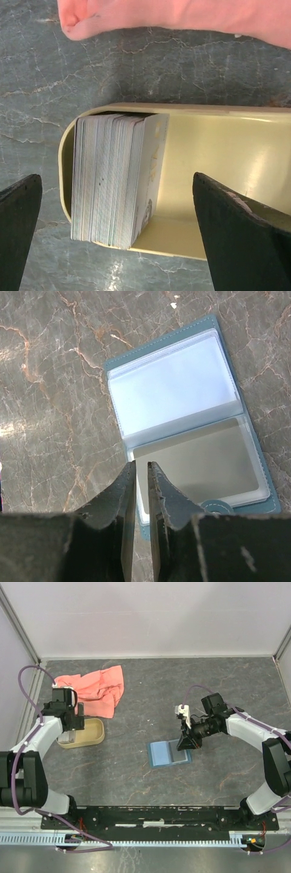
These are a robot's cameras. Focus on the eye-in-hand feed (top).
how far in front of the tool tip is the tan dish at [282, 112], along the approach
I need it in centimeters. Around 3.3 cm to go.
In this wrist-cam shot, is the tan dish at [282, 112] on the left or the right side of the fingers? Right for the tan dish at [282, 112].
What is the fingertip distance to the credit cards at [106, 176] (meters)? The credit cards at [106, 176] is 0.011 m away.
